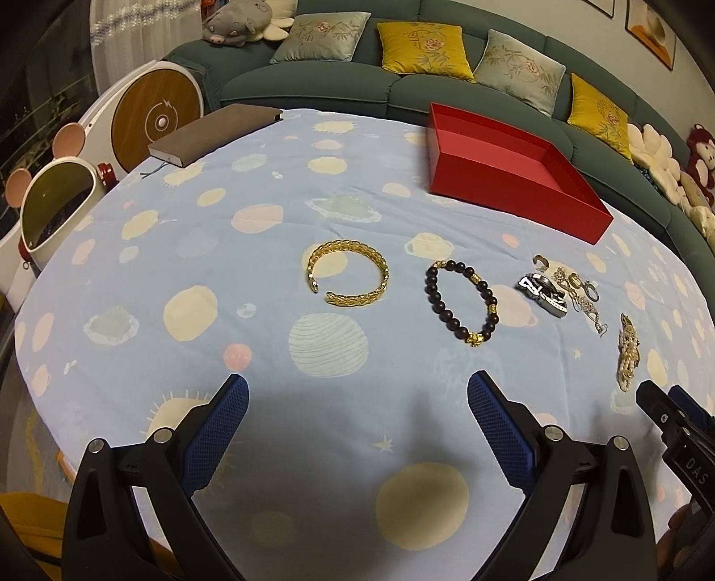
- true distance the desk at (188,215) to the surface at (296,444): 0.24 metres
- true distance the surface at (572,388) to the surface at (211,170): 0.43 metres
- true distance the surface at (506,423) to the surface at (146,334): 0.22 metres
